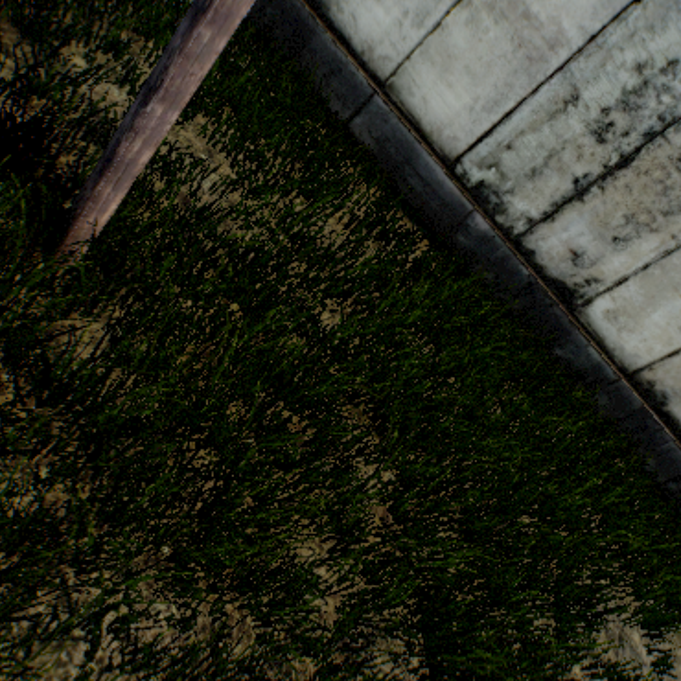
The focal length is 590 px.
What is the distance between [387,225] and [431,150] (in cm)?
131

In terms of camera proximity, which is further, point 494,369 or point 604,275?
point 604,275

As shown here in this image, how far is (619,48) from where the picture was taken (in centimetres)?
581

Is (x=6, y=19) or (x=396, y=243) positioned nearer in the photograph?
(x=6, y=19)

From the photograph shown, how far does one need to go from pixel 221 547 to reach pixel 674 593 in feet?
20.2

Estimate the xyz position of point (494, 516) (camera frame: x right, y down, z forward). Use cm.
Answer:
(141, 160, 521)

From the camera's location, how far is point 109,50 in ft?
17.9

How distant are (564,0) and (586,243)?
2648 millimetres

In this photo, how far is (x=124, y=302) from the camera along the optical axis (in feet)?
13.1

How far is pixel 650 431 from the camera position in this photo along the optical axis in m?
7.87

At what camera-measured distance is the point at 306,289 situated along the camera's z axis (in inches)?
219

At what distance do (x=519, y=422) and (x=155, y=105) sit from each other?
204 inches

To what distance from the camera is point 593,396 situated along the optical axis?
7.74 m

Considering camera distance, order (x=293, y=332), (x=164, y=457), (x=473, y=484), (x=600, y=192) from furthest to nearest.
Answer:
(x=600, y=192)
(x=473, y=484)
(x=293, y=332)
(x=164, y=457)

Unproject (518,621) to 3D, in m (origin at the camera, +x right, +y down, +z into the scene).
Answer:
(1.51, 2.37, 4.83)

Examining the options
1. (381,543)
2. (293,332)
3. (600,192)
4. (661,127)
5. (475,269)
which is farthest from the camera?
(475,269)

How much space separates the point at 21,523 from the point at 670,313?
6.99 meters

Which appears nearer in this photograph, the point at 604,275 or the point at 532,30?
the point at 532,30

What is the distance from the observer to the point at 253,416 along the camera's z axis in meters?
4.40

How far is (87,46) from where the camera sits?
5310 millimetres

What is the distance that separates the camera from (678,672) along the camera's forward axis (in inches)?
255

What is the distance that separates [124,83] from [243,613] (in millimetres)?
4456

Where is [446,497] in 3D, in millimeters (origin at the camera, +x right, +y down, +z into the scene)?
(1009, 1480, 5441)
